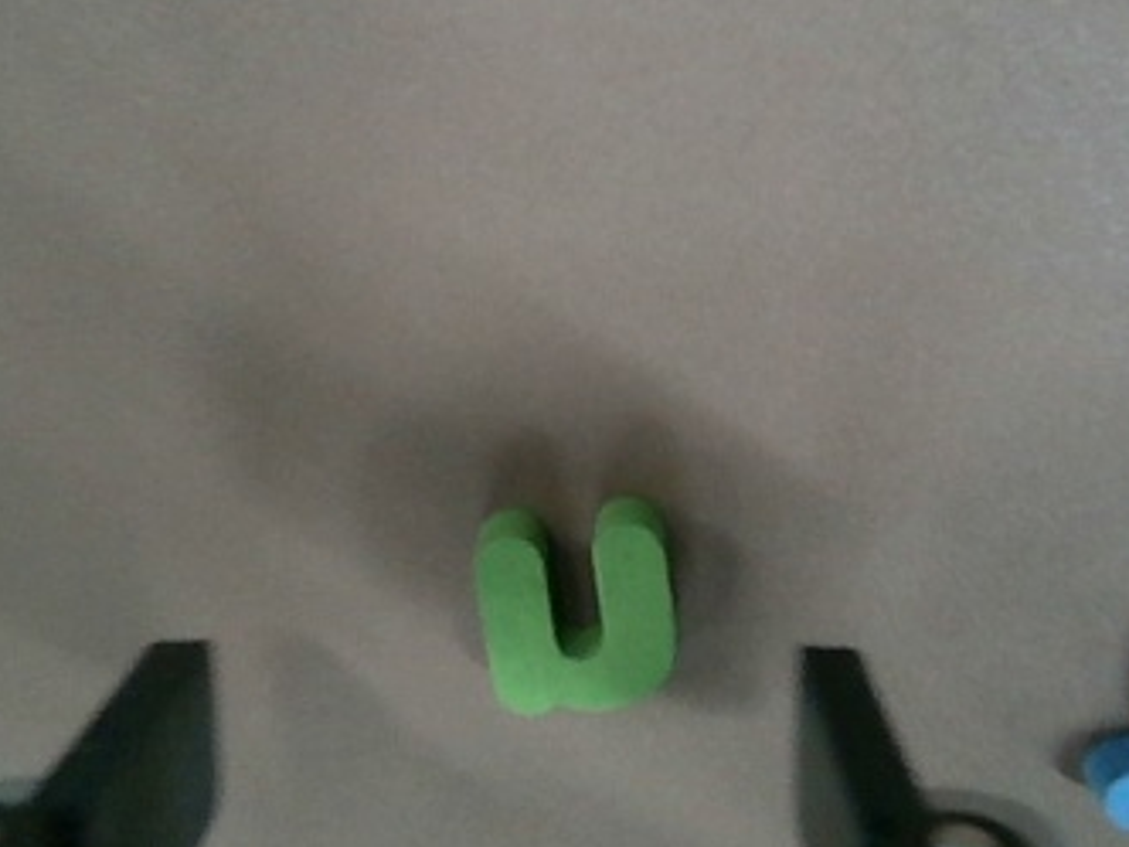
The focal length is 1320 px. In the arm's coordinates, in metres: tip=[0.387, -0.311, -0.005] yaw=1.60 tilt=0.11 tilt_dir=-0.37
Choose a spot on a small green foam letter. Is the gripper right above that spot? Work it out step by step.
Small green foam letter: pixel (617, 661)
Going straight down, the gripper lands at: (506, 729)
Error right in the picture ≈ 0.014 m
Error up in the picture ≈ 0.014 m
Picture right, in the arm's axes = (cos(yaw), sin(yaw)) = (cos(1.60), sin(1.60)) = (-0.029, 1.000)
Picture up, in the arm's axes = (-sin(yaw), cos(yaw)) = (-1.000, -0.029)
Move = error right × picture right + error up × picture up = 0.014 × (-0.029, 1.000) + 0.014 × (-1.000, -0.029) = (-0.014, 0.014) m
Target = tip + move = (0.387, -0.311) + (-0.014, 0.014) = (0.373, -0.297) m
Length of the move = √((-0.014)² + 0.014²) = 0.01980 m
Lined up (within 0.02 m)? 0.01980 < 0.02, so yes
